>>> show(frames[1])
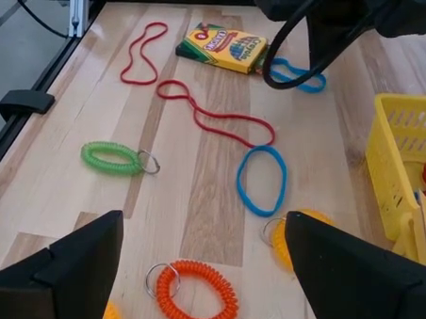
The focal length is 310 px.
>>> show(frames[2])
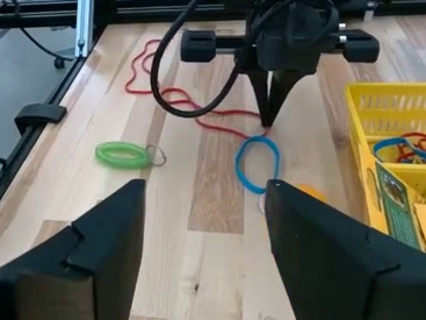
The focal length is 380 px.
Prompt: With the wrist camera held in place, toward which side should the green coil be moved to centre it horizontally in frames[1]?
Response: right

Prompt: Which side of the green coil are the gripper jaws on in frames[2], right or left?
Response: right

